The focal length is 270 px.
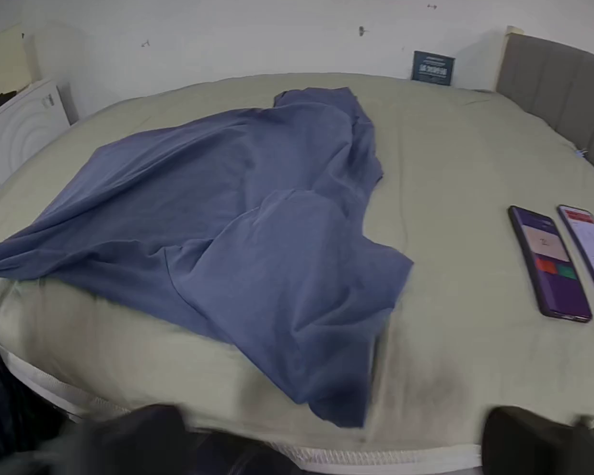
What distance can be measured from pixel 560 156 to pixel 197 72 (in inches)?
53.83

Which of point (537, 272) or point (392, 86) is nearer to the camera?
point (537, 272)

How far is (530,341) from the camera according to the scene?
162 millimetres

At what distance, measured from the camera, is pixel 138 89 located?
1.15 meters

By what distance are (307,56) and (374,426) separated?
1.25 metres

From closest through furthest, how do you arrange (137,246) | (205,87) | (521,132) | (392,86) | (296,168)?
1. (137,246)
2. (296,168)
3. (521,132)
4. (392,86)
5. (205,87)

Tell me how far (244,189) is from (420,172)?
0.770 feet

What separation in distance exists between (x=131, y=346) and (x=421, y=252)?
11.22 inches

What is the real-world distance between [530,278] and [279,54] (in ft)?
3.92

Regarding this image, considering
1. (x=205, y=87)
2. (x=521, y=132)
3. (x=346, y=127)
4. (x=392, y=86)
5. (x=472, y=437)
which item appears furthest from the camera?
(x=205, y=87)

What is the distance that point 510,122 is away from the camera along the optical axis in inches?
20.41

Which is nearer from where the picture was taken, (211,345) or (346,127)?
(211,345)

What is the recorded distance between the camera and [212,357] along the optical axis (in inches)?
7.55

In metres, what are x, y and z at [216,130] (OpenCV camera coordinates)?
(-0.147, -0.196, 0.464)

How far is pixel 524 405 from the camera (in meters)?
0.13

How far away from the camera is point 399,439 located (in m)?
0.14

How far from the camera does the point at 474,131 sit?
1.498 ft

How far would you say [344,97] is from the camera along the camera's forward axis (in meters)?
0.50

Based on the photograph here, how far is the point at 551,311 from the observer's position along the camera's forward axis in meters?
0.17

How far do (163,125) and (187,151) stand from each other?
268 millimetres

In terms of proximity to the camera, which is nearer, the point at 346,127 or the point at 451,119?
the point at 346,127

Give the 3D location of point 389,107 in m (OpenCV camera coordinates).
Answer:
(0.195, -0.298, 0.549)

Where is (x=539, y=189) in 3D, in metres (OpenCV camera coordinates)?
(0.375, -0.095, 0.313)
